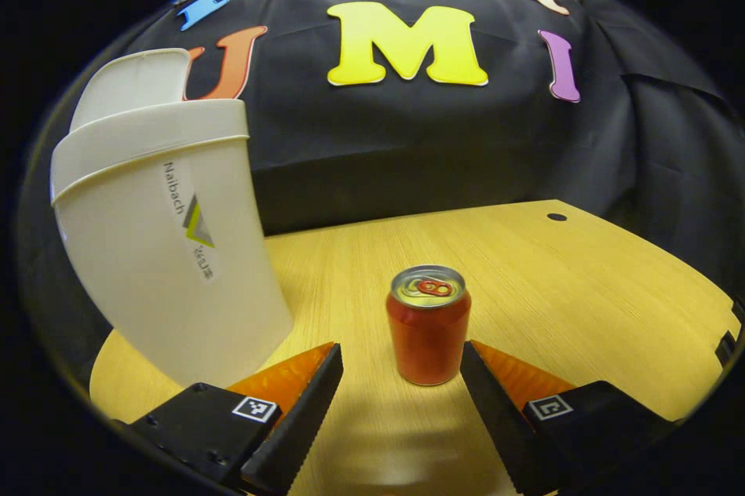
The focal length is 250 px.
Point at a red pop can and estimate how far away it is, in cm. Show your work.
Pixel: (429, 297)
Edges: (390, 325), (467, 325)
Size in the image = 467 − 390 = 77 px
Physical size ≈ 5.7 cm
Depth = focal length × physical size ÷ size in the image = 250 × 5.7 ÷ 77 = 18.5 cm
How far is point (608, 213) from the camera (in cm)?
60.6
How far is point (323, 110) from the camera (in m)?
0.405
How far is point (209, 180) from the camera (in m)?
0.149
